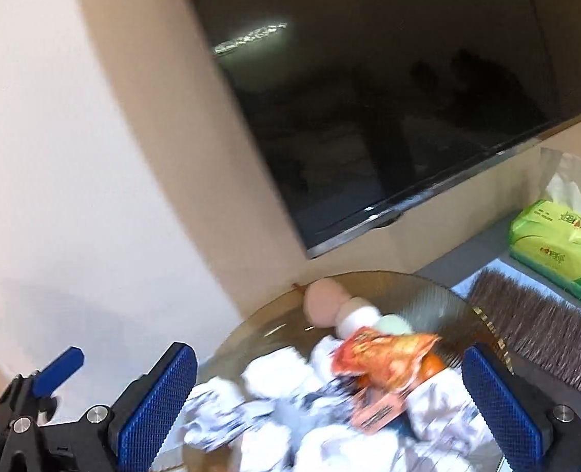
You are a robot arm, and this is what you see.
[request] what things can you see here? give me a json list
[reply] ["black screen", "round brown container", "crumpled white pieces", "shiny orange crumpled piece", "green tissue pack", "dark brown bristly thing", "gripper fingers"]
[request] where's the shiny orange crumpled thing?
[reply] it's in the round container, among the crumpled white bits.
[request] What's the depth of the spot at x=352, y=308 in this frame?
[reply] About 28.0 centimetres.
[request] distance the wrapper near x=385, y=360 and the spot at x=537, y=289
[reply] Looks like 19.6 centimetres.
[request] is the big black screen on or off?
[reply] it looks off
